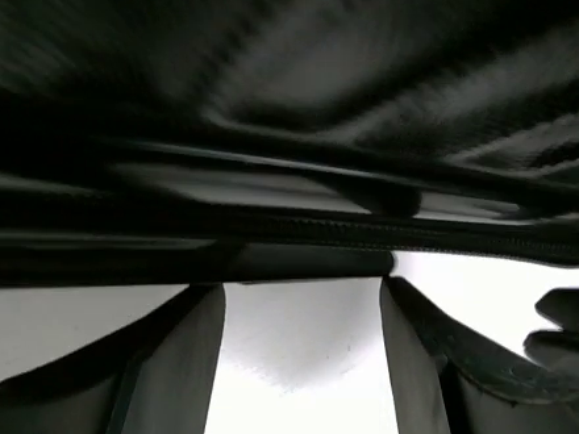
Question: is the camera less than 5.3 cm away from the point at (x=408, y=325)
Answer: no

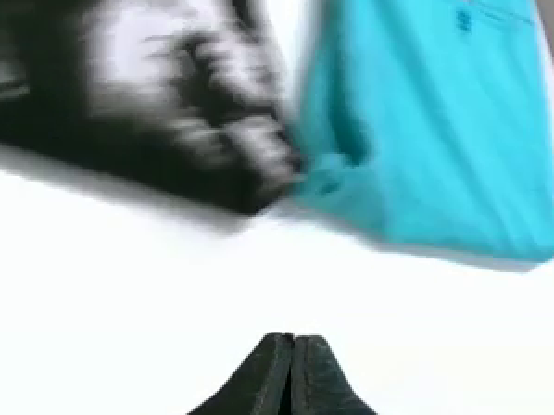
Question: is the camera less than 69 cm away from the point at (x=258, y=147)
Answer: yes

